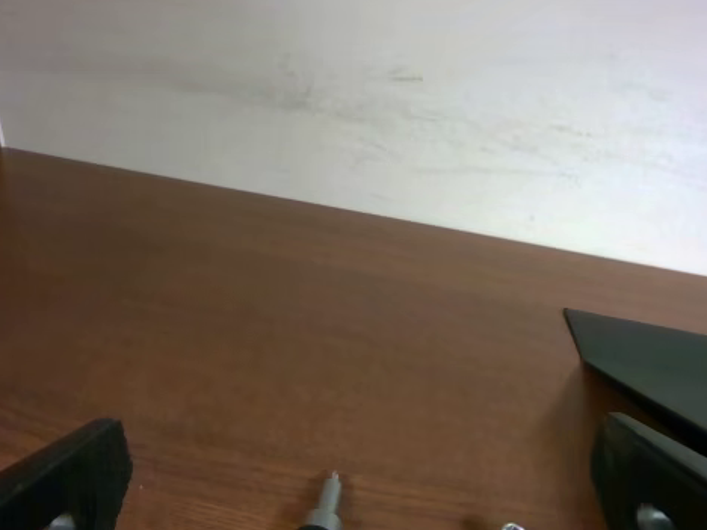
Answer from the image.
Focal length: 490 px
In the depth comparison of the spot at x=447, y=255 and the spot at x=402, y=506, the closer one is the spot at x=402, y=506.
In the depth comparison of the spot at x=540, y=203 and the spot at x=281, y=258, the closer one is the spot at x=281, y=258.
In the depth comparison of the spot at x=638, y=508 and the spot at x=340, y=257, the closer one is the spot at x=638, y=508.
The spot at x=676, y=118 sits fifty-three centimetres from the camera.
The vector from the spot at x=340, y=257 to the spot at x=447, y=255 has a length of thirteen centimetres.
